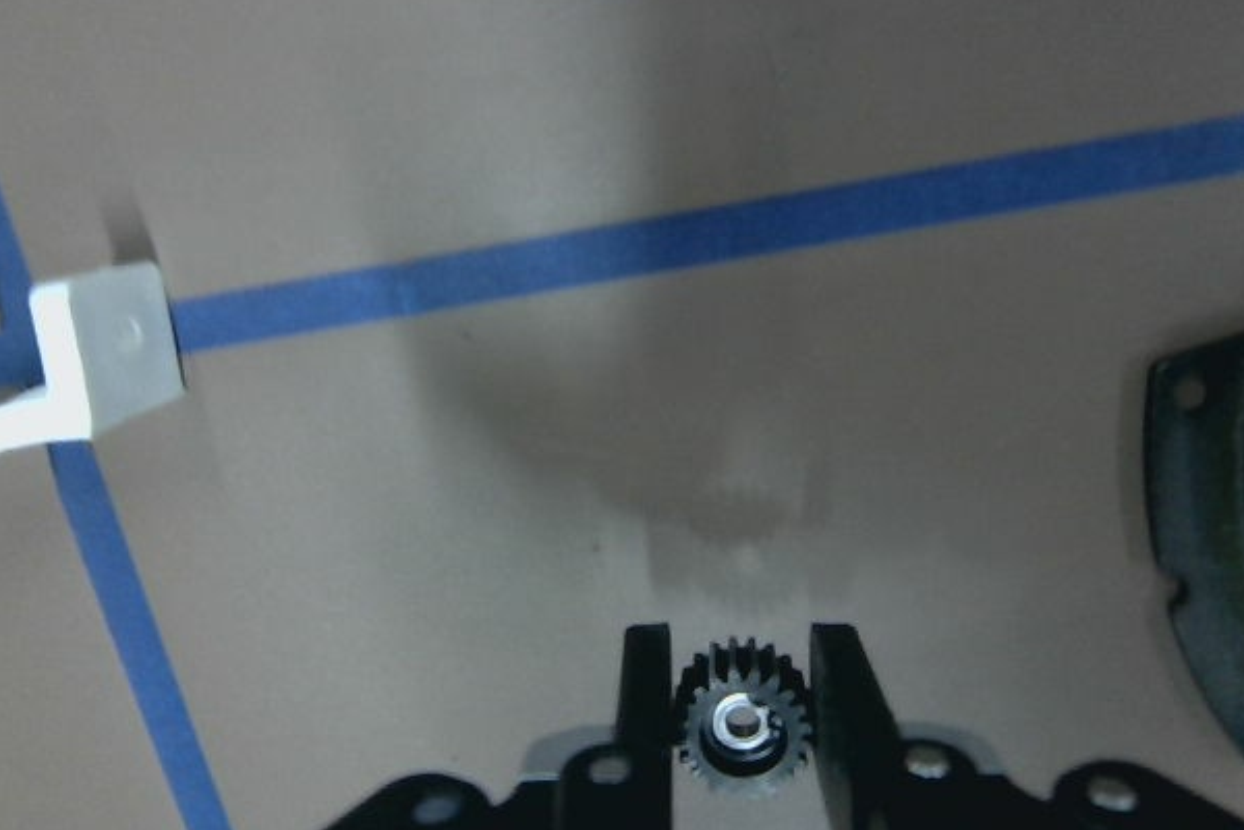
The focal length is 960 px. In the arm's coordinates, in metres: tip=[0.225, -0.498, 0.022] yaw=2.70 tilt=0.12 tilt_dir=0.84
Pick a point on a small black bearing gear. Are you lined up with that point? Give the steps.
Small black bearing gear: pixel (745, 721)
Where the gripper would land: (739, 684)
Error right in the image: about 0.001 m
Error up in the image: about -0.002 m
Image right, in the arm's axes = (cos(yaw), sin(yaw)) = (cos(2.70), sin(2.70)) = (-0.904, 0.427)
Image up, in the arm's axes = (-sin(yaw), cos(yaw)) = (-0.427, -0.904)
Move = error right * image right + error up * image up = 0.001 * (-0.904, 0.427) + (-0.002) * (-0.427, -0.904) = (0.000, 0.002) m
New position = tip + move = (0.225, -0.498) + (0.000, 0.002) = (0.225, -0.496) m
Distance to move = sqrt(0.000^2 + 0.002^2) = 0.002 m
Lined up (within 0.02 m)? 0.002 < 0.02, so yes
